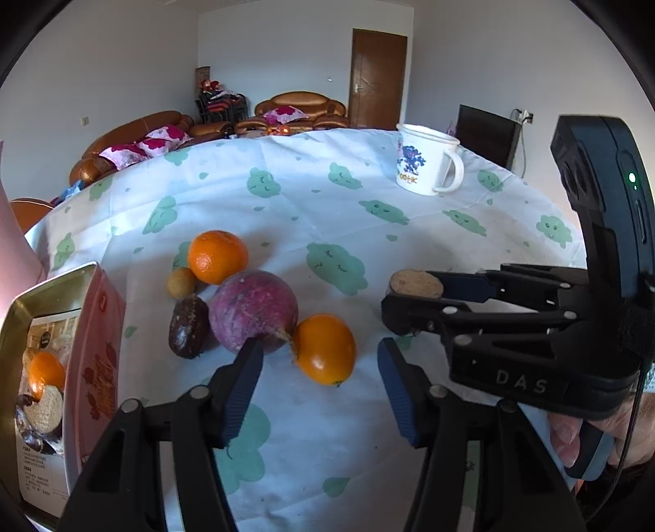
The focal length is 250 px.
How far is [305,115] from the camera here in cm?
283.8

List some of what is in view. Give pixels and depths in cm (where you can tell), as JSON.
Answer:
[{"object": "dark passion fruit", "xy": [189, 326], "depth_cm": 12.5}, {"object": "purple round fruit", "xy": [253, 311], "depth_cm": 11.9}, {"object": "pink tin box", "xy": [96, 347]}, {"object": "white mug", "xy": [427, 159], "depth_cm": 29.8}, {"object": "small tan fruit", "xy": [180, 282], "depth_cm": 16.5}]

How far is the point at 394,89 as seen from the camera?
3072mm

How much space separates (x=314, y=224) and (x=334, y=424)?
0.193m

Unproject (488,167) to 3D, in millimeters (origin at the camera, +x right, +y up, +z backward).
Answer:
(316, 212, -359)

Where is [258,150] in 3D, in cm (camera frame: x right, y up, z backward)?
(-9.2, 19.1, -32.7)

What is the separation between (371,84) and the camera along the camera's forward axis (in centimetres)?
304.1

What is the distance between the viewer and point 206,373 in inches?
5.30

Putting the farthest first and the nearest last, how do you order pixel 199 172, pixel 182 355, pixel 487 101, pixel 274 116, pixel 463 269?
pixel 274 116, pixel 487 101, pixel 199 172, pixel 463 269, pixel 182 355

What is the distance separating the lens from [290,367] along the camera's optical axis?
0.143 meters

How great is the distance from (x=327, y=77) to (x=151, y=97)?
263.3 cm

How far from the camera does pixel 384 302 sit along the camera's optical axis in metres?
0.146

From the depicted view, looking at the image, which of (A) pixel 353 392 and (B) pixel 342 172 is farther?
(B) pixel 342 172

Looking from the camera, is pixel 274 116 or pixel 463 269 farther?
pixel 274 116

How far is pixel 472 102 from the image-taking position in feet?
5.381

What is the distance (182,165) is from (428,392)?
1.234ft

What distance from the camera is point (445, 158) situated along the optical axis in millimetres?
291

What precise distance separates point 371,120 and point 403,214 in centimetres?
415.3
